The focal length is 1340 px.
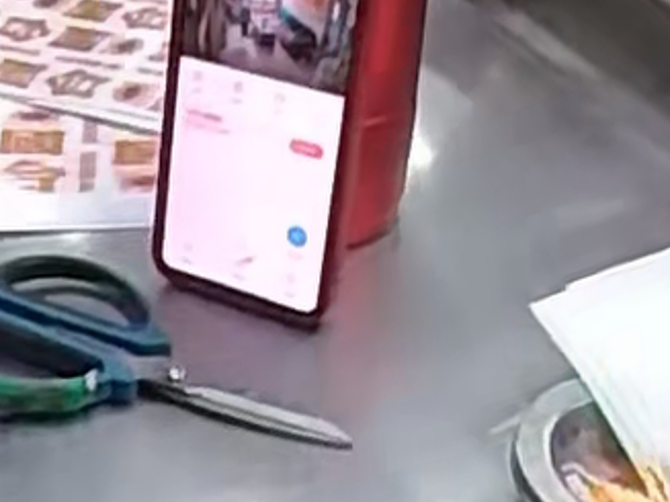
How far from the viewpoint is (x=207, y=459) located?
46.7 centimetres

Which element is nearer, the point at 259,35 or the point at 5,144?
the point at 259,35

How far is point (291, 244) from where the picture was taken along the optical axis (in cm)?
53.1

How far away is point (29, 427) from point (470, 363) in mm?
172

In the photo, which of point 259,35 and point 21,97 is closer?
point 259,35

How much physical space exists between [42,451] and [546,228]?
26.7 cm

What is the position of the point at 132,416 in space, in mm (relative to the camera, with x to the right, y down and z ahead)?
(-74, 60, 489)

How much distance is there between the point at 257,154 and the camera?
0.526 metres

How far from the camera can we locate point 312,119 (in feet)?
1.657

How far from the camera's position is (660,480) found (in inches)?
17.62

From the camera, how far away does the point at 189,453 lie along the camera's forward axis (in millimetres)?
471

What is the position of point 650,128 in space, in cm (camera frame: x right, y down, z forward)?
(17.2, -6.7, 72.8)

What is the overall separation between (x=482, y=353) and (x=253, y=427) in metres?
0.109

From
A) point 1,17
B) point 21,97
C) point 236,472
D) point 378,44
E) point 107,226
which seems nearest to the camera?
point 236,472

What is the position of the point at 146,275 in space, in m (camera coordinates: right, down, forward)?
(-0.079, 0.010, 0.563)

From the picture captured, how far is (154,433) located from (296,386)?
5.9 cm

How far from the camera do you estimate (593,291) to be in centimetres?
51.6

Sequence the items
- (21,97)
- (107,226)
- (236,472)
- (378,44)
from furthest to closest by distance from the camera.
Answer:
(21,97) > (107,226) > (378,44) > (236,472)

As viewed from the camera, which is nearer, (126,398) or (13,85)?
(126,398)

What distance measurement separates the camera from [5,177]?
623mm

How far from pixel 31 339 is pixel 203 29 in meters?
0.137

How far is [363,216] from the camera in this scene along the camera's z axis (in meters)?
0.570

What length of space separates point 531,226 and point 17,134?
25.5 centimetres
